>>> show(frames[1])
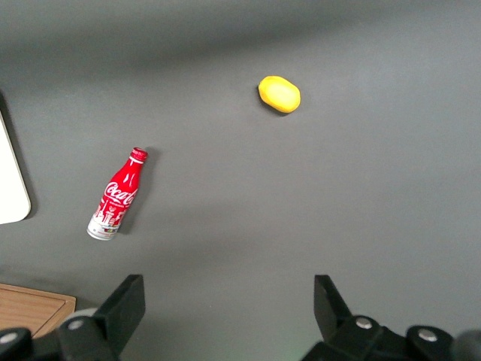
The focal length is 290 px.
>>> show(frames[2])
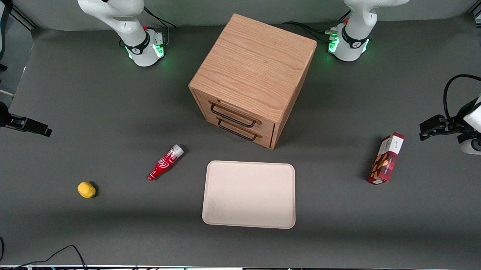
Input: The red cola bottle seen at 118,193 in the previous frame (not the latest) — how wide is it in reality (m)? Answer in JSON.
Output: {"value_m": 0.054}
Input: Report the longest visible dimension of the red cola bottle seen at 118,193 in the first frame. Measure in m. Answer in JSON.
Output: {"value_m": 0.195}
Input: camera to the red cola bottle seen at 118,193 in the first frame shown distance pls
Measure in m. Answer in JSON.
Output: {"value_m": 0.538}
